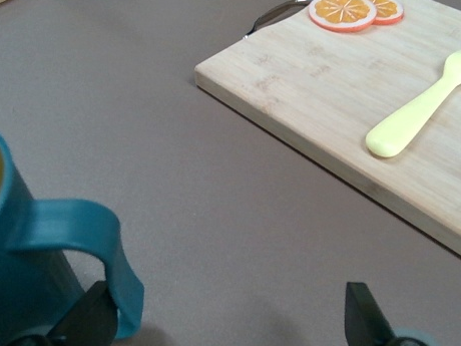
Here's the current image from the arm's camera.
Operator: If objects are stored in an array ordered by image column, with index 0 at the left, which gets index 0: the cup at 4,279 or the handle at 398,128?
Options: the handle | the cup
Robot: the cup
Operator: Which side of the cup at 4,279 would I tap, left or right as seen in the image, to move it closer to the handle at 398,128?
Options: left | right
Robot: left
